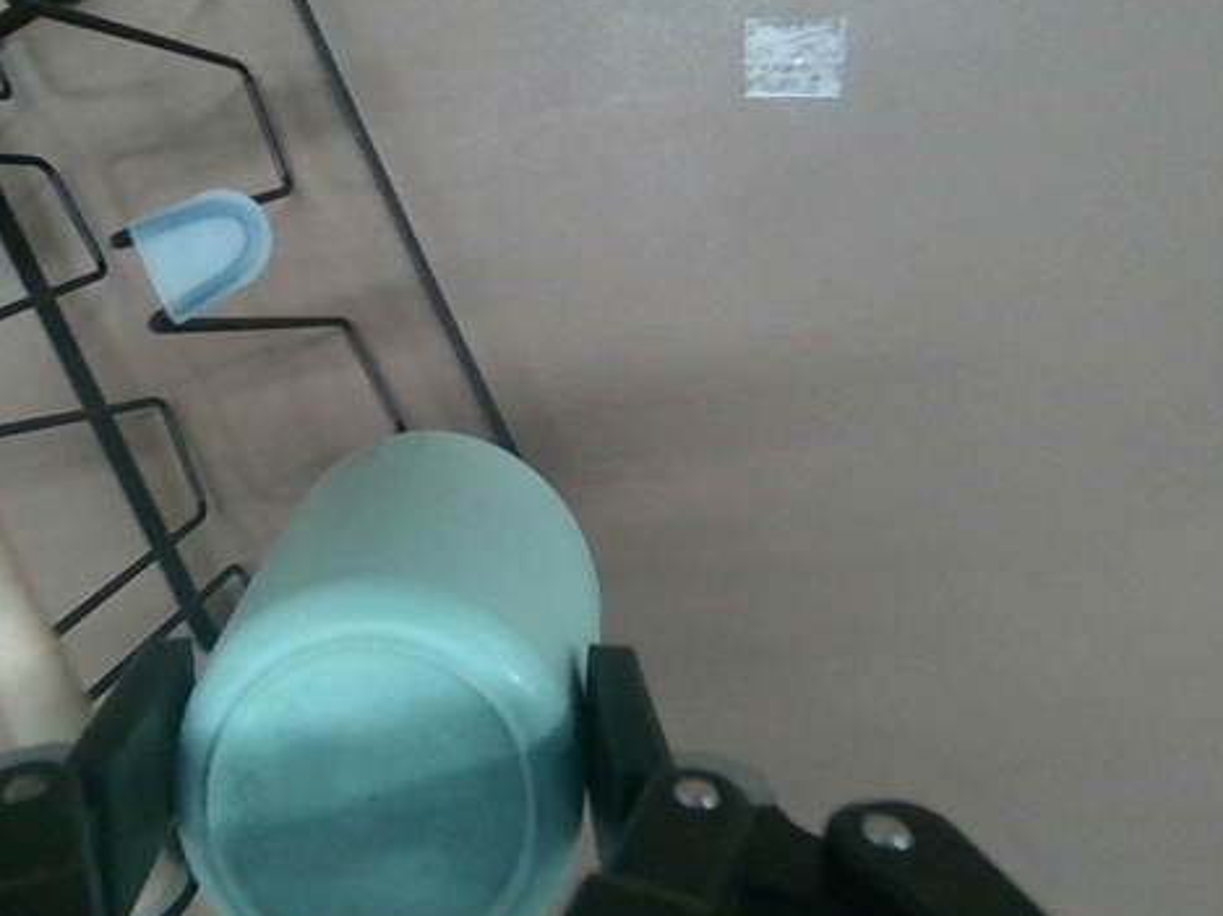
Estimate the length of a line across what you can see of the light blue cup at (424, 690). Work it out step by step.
Actual span ≈ 5.1 cm
Edges: (196, 690), (577, 690)
Span in pixels = 577 − 196 = 381 px
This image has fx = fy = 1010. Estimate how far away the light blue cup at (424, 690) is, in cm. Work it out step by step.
Distance = focal length × actual span ÷ span in pixels = 1010 × 5.1 ÷ 381 = 13.5 cm
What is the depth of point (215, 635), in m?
0.35
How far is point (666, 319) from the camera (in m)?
0.33
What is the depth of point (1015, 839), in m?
0.33
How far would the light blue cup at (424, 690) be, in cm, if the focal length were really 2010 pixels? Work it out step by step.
Distance = focal length × actual span ÷ span in pixels = 2010 × 5.1 ÷ 381 = 26.9 cm
